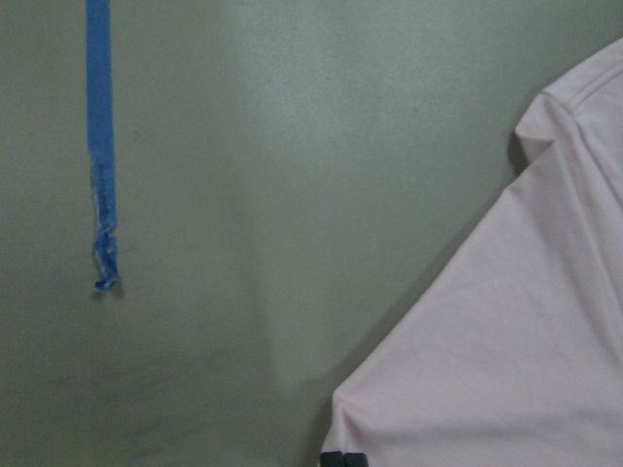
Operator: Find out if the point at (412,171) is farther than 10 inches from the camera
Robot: no
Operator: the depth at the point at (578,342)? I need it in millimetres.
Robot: 197 millimetres
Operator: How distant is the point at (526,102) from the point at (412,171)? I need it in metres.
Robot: 0.07 metres
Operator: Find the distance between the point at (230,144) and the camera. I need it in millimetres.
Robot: 192 millimetres
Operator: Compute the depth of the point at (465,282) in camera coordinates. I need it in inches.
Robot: 8 inches
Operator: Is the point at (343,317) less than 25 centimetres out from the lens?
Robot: yes
